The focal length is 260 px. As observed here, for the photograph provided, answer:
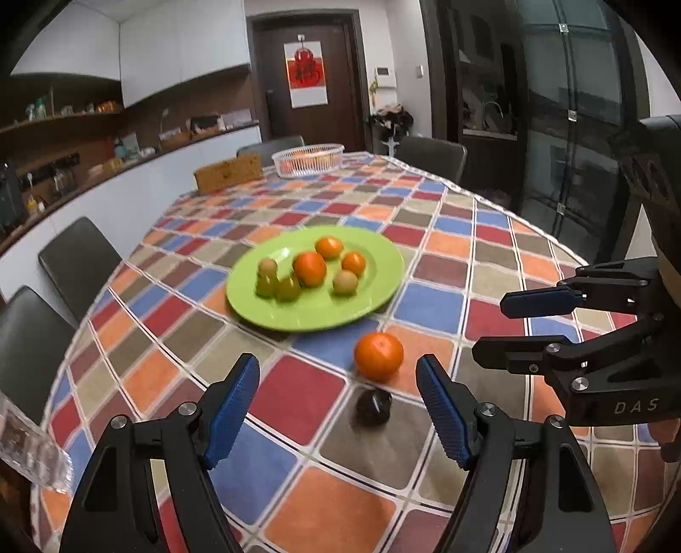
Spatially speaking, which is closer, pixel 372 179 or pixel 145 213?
pixel 372 179

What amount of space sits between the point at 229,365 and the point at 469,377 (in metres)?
0.221

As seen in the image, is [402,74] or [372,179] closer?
[372,179]

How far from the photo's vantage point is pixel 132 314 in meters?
0.312

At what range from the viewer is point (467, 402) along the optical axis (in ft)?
0.257

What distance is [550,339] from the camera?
86mm

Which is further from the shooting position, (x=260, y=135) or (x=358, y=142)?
(x=358, y=142)

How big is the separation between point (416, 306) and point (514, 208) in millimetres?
1467

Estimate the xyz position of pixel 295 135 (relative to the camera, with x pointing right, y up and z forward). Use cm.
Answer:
(-38.1, 139.9, 206.4)

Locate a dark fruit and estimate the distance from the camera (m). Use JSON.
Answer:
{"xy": [373, 407], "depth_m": 0.168}

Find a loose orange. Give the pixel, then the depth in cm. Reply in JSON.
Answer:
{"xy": [379, 355], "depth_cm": 19.1}

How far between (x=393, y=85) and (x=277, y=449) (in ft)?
8.572

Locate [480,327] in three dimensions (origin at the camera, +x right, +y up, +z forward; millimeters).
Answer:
(145, -39, 237)

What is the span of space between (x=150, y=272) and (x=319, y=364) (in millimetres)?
404

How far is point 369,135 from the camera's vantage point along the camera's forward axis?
208.2 centimetres

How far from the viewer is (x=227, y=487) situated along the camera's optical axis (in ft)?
0.450

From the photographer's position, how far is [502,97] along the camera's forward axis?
1.909 meters

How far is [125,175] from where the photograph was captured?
1.085 m

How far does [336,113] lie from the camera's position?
203.6 cm
